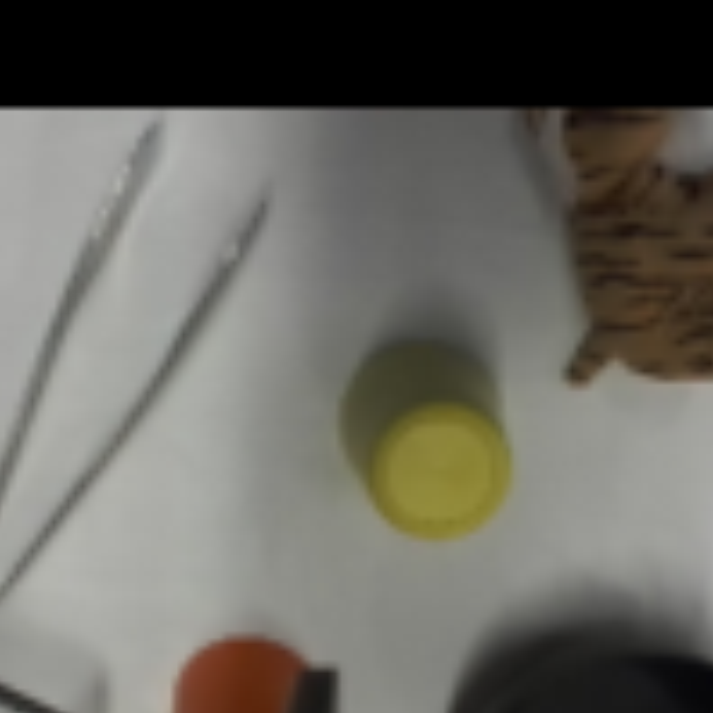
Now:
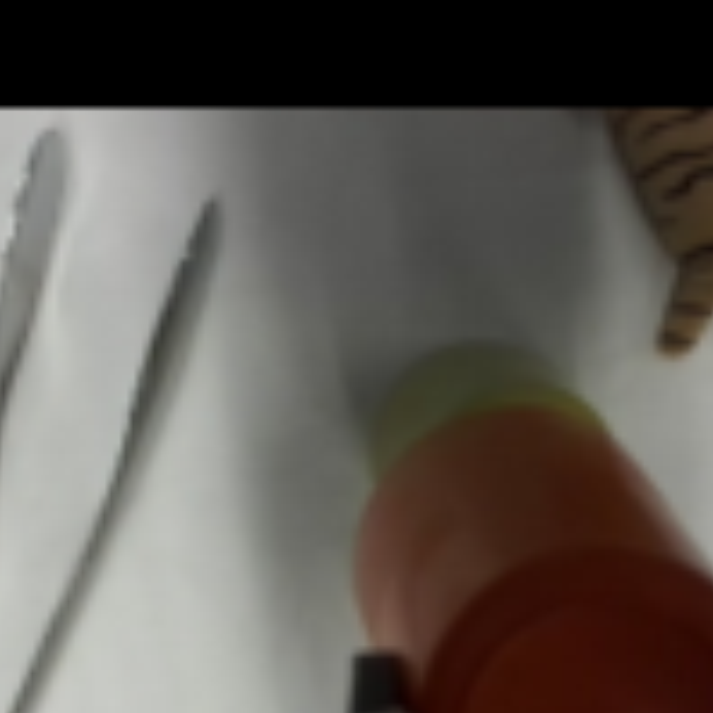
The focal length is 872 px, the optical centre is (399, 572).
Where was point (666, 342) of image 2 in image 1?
[570, 374]
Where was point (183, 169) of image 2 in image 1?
[248, 165]
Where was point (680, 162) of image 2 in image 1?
[600, 263]
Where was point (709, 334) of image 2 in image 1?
[600, 378]
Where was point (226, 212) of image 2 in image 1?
[274, 205]
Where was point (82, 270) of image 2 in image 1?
[156, 222]
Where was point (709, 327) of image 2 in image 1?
[601, 373]
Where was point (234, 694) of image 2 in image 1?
[203, 560]
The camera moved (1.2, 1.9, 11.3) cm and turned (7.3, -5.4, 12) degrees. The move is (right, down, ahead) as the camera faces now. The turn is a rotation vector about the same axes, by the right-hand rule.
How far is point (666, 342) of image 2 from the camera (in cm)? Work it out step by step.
Match in image 1: (570, 374)
Lens distortion: small
With the camera's turn undone = (570, 374) rotated by (-7.3, 5.4, -12) degrees = (618, 445)
Shift in y = 445 - 342 = 103 px
Pixels from centre = 445 - 572 = -127 px
Depth = (focal length * move down - pixels from centre * move ahead) / shift = (872 * 1.9 - (-127) * 11.3) / 103 = (1656.8 - (-1435.1)) / 103 = 3091.9 / 103 = 30.0 cm
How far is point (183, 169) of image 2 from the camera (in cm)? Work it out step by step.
Match in image 1: (248, 165)
Lens distortion: small
With the camera's turn undone = (248, 165) rotated by (-7.3, 5.4, -12) degrees = (271, 326)
Shift in y = 326 - 169 = 157 px
Pixels from centre = 326 - 572 = -246 px
Depth = (focal length * move down - pixels from centre * move ahead) / shift = (872 * 1.9 - (-246) * 11.3) / 157 = (1656.8 - (-2779.8)) / 157 = 4436.6 / 157 = 28.3 cm
